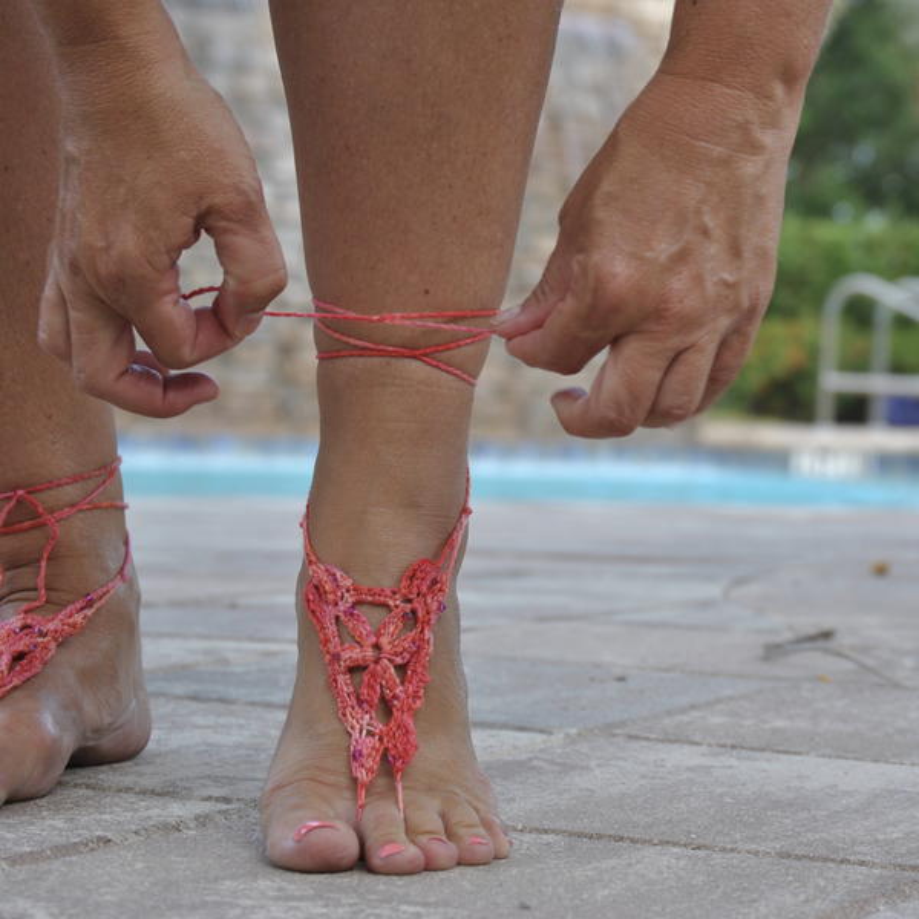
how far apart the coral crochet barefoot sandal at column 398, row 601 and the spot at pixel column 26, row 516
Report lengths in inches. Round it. ~8 inches
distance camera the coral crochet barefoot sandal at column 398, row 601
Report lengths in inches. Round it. ~39 inches
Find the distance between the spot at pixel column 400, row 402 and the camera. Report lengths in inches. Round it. ~39 inches
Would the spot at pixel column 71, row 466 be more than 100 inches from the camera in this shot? no
